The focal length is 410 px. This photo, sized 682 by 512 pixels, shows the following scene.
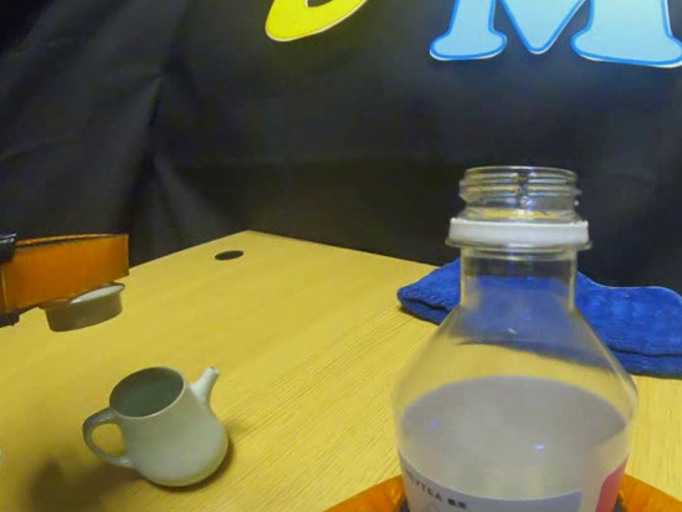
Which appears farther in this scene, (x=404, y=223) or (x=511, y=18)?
(x=404, y=223)

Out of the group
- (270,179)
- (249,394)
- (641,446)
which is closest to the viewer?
(641,446)

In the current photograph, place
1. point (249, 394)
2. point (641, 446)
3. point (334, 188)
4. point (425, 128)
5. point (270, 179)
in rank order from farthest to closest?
1. point (270, 179)
2. point (334, 188)
3. point (425, 128)
4. point (249, 394)
5. point (641, 446)

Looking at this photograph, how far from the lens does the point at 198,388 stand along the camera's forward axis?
24.9 cm

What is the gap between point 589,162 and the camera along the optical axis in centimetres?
37.8

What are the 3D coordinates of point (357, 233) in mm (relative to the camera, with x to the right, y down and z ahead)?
(25, -41, 636)

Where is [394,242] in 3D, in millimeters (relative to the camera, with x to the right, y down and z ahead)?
(79, -22, 592)

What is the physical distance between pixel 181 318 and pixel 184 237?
1.331 ft

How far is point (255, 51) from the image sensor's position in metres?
0.71

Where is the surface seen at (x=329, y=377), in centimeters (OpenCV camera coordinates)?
(-1.5, 11.5, 33.1)

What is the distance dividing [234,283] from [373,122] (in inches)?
12.96

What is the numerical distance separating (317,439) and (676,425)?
0.27 m

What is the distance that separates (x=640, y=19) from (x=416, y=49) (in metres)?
0.30

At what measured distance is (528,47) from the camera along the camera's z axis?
1.291 ft

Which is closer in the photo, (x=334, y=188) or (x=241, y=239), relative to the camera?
(x=334, y=188)

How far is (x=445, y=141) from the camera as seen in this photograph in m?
0.50

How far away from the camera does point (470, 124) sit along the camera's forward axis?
467 mm

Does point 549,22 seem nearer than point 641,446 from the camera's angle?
No

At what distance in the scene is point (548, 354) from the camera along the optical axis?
6.8 centimetres

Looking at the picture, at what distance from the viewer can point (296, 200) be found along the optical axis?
709mm

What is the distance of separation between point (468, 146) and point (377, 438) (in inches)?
15.84

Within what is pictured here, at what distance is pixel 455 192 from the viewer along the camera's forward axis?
50.3 centimetres

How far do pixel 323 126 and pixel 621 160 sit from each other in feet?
1.49
